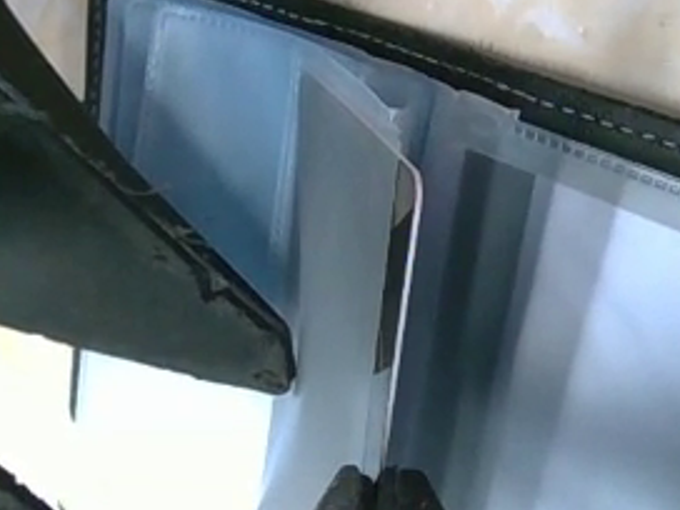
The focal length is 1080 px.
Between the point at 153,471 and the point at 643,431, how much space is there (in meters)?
0.131

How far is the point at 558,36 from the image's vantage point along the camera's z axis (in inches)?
5.90

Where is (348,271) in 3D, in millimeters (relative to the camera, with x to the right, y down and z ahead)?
(2, 3, 176)

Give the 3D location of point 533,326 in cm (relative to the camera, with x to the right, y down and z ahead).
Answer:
(2.7, 1.0, 15.0)

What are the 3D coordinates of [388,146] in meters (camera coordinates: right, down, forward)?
(0.008, -0.016, 0.165)

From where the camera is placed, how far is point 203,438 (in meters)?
0.222

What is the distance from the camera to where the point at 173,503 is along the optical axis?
0.236 metres

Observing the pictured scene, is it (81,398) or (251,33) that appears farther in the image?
(81,398)

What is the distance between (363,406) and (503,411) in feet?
0.092

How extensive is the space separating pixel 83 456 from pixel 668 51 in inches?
6.96

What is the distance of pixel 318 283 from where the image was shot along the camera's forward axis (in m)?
0.182

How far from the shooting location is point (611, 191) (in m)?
0.138

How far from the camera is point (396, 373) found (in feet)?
0.571

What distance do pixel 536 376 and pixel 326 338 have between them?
44 millimetres

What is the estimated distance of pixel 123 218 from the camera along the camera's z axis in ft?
0.579

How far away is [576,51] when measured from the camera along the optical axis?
0.486 feet

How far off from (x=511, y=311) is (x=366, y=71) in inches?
1.75

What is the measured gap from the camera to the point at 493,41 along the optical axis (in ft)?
0.518

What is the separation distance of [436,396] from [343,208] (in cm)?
3.4
